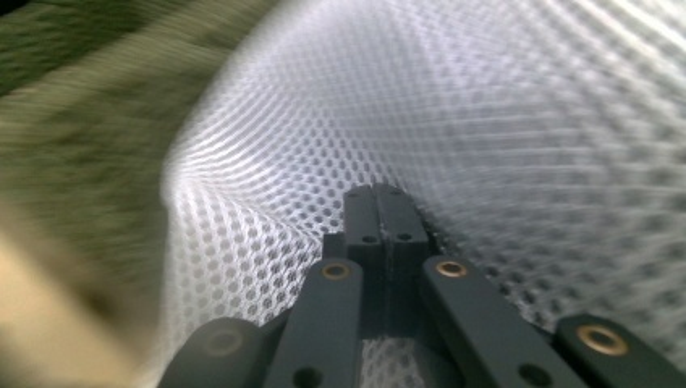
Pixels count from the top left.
I need the actual distance from pixel (455, 178) to pixel (403, 248), not the on-screen one.
A: 68mm B: 113mm C: 41mm D: 25mm
Answer: D: 25mm
Camera-to-pixel (536, 101) range?
A: 80mm B: 39mm C: 56mm D: 27mm
Answer: A: 80mm
Tell me the distance between the camera and pixel (597, 290).
A: 37mm B: 141mm C: 72mm
Answer: C: 72mm
